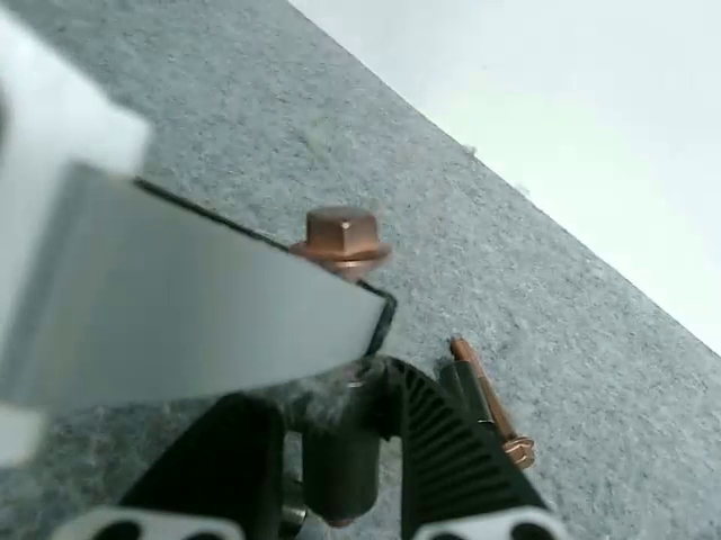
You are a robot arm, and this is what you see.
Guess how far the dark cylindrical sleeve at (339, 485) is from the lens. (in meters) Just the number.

0.116

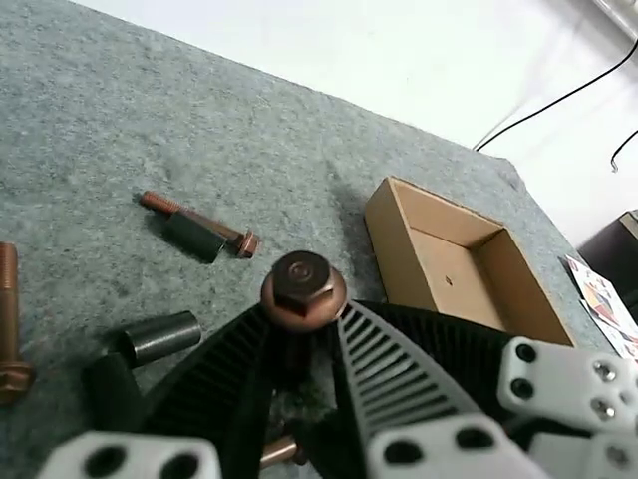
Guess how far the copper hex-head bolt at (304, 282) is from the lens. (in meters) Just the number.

0.114

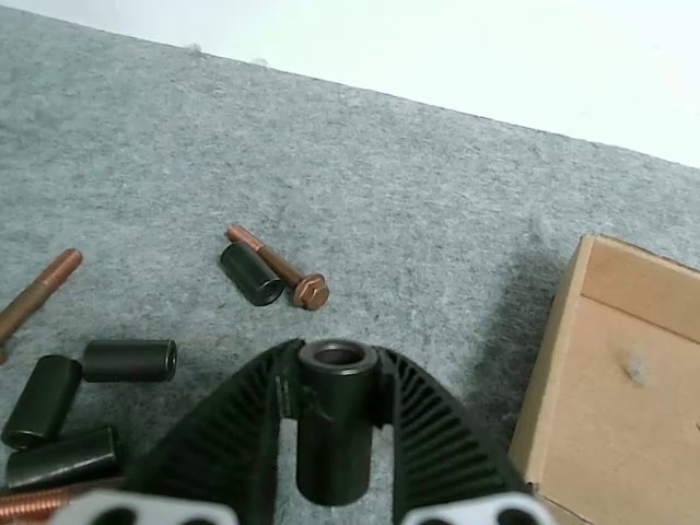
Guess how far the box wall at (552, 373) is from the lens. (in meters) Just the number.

0.191

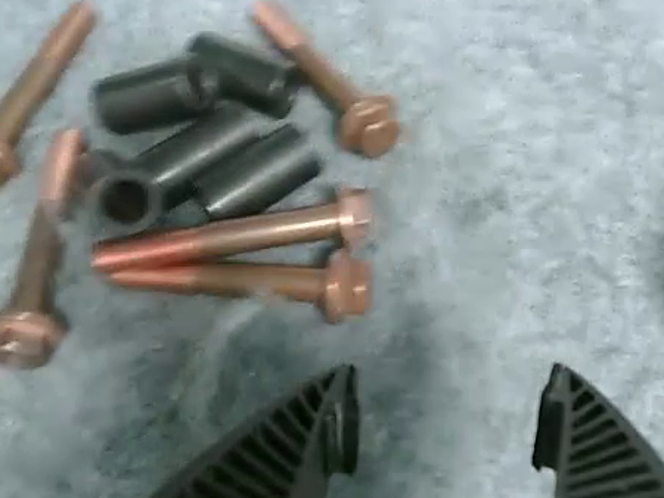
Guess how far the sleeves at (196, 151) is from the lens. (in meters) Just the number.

0.192

